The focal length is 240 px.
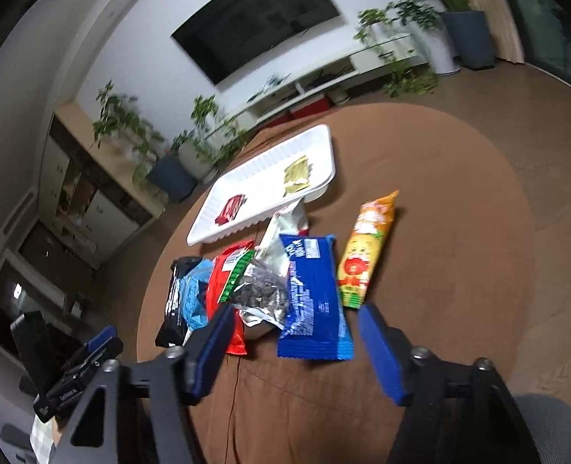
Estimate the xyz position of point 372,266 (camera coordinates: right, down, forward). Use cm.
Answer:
(7.1, 2.8, 18.1)

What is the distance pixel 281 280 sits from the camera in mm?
206

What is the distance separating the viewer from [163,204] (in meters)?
3.003

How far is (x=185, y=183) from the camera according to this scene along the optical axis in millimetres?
2548

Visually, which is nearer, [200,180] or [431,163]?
[431,163]

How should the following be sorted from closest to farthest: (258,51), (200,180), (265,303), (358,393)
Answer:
(358,393), (265,303), (258,51), (200,180)

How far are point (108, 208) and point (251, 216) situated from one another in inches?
149.08

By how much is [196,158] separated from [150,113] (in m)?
0.890

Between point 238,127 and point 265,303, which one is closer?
point 265,303

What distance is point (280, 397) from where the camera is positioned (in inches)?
6.12

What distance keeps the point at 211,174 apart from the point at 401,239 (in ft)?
8.429

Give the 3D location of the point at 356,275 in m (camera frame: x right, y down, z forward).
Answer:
(0.056, 0.035, 0.180)

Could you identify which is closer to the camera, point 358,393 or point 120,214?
point 358,393

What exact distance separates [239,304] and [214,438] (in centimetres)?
14.1

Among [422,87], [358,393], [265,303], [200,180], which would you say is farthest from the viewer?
[200,180]

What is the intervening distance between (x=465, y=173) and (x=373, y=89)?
6.781 feet

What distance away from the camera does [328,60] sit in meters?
1.579

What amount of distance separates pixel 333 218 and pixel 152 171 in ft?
9.024

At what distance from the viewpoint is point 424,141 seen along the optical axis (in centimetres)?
25.5

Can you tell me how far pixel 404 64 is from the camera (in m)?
1.314

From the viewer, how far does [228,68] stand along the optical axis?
187.6cm

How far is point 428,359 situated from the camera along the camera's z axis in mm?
61

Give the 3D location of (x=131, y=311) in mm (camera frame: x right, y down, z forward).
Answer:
(-1484, 731, 1805)
